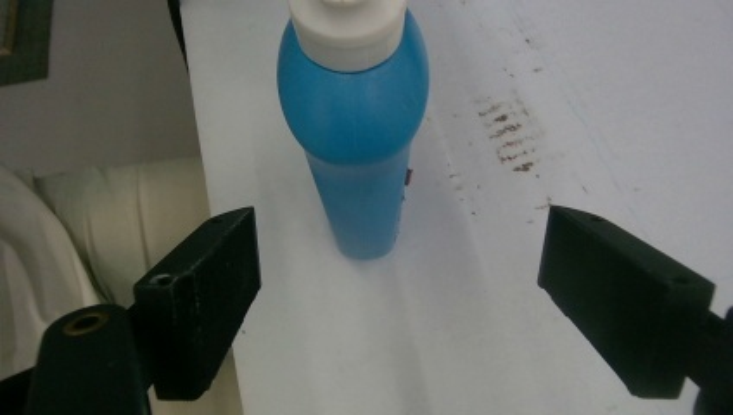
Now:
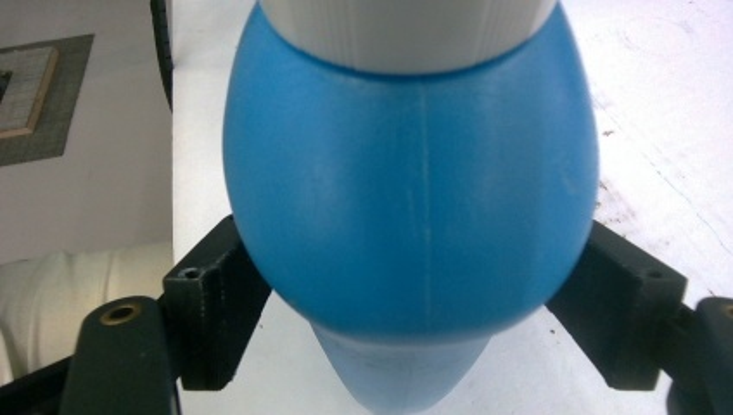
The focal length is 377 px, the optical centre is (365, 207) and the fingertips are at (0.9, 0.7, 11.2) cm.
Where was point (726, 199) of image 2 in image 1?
[611, 123]
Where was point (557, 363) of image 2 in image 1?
[475, 232]
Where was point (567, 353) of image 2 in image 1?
[483, 225]
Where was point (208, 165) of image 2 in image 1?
[223, 92]
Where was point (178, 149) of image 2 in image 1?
[195, 80]
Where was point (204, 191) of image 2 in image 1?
[221, 113]
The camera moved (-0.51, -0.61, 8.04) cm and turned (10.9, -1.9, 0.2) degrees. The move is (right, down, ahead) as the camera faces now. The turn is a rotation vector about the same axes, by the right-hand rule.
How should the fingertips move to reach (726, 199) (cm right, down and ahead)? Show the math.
Same point in image 1: (611, 123)
Lens distortion: small
Without the rotation = (611, 123) rotated by (-10.9, 1.9, -0.2) degrees = (623, 194)
Disparity in x = 623 - 726 = -103 px
Pixels from centre = 623 - 365 = 258 px
Depth = (focal length * move right - pixels from centre * move ahead) / disparity = (377 * (-0.51) - 258 * 8.04) / (-103) = (-192.27 - 2074.32) / (-103) = -2266.59 / (-103) = 22.0 cm
Right of the camera ≈ 21.3 cm
Down from the camera ≈ -0.4 cm
From the fingertips = (right, down, depth) - fingertips = (21.3, -0.4, 22.0) - (0.9, 0.7, 11.2) = (20.4, -1.1, 10.8) cm
Between the fingers? no
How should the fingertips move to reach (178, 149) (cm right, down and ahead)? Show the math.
Same point in image 1: (195, 80)
Lens distortion: small
Without the rotation = (195, 80) rotated by (-10.9, 1.9, -0.2) degrees = (216, 158)
Disparity in x = 216 - 178 = 38 px
Pixels from centre = 216 - 365 = -149 px
Depth = (focal length * move right - pixels from centre * move ahead) / disparity = (377 * (-0.51) - (-149) * 8.04) / 38 = (-192.27 - (-1197.96)) / 38 = 1005.69 / 38 = 26.5 cm
Right of the camera = (x - centre x) * depth / focal length = (178 - 365) * 26.5 / 377 = -13.1 cm
Down from the camera = (y - centre y) * depth / focal length = (149 - 207) * 26.5 / 377 = -4.1 cm
From the fingertips = (right, down, depth) - fingertips = (-13.1, -4.1, 26.5) - (0.9, 0.7, 11.2) = (-14.0, -4.8, 15.3) cm
Between the fingers? no
